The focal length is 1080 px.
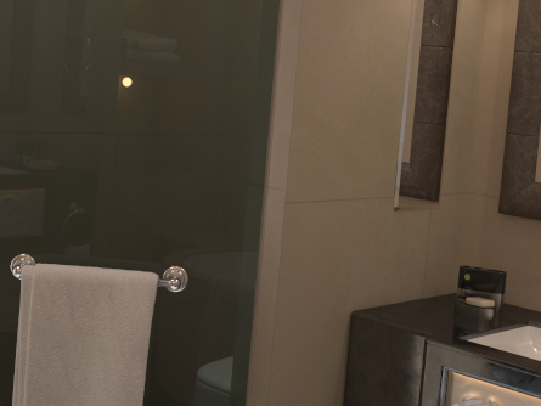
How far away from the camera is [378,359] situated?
266 cm

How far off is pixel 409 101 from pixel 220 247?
3.00m

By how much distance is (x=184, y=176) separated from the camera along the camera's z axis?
5695mm

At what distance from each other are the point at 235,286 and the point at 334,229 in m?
2.99

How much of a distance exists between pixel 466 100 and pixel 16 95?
3318 millimetres

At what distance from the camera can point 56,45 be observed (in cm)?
572

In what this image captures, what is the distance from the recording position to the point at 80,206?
5.63m

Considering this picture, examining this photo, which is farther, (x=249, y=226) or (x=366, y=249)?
(x=249, y=226)

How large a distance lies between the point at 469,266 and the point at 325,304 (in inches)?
18.7

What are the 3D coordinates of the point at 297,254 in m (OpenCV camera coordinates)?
(0.06, 0.12, 2.54)

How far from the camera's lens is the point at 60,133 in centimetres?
567

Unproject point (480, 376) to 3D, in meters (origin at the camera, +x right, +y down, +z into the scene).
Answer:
(0.46, 0.38, 2.41)

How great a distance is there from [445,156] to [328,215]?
49cm

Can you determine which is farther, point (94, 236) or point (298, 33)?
point (94, 236)

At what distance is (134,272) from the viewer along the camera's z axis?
246cm

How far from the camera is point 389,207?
9.11 ft

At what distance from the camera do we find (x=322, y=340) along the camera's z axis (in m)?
2.65

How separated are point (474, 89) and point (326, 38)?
2.17ft

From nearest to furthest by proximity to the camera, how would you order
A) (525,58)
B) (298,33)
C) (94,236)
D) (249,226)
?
(298,33)
(525,58)
(249,226)
(94,236)

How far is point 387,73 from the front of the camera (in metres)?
2.69

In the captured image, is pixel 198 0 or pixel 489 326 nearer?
pixel 489 326

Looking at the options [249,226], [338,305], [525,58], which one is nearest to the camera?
[338,305]

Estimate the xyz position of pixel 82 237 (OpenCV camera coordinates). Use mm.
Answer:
(-980, 179, 5611)
